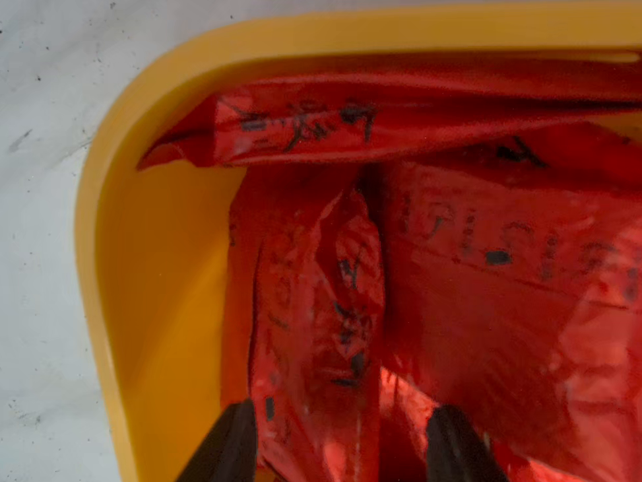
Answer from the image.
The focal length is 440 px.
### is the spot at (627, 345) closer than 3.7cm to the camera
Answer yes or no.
no

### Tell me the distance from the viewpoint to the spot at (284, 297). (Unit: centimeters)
I'd estimate 9.8cm.

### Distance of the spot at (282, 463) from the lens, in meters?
Close to 0.110m.

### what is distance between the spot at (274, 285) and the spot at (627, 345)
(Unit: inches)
My estimate is 2.7in.

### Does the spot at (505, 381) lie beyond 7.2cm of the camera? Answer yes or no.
yes

